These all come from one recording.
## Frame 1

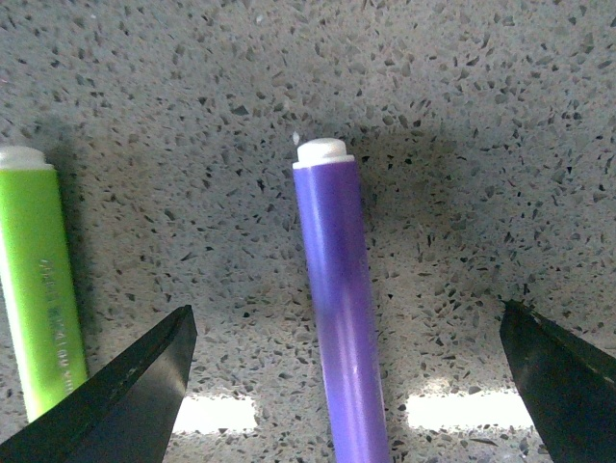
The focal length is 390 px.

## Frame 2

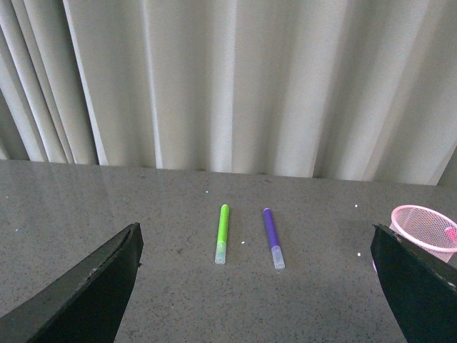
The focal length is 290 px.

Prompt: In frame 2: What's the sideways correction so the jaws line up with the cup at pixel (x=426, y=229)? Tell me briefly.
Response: Probably 0.297 meters to the right.

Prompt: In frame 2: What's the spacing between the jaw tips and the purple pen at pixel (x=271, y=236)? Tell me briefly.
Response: That's about 0.396 meters.

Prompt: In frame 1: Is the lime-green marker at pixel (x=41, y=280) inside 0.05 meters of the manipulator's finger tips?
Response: No.

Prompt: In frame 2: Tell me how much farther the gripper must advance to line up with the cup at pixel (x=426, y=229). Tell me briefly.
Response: It's 0.257 meters.

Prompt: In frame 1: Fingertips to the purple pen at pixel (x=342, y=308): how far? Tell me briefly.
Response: Looks like 0.006 meters.

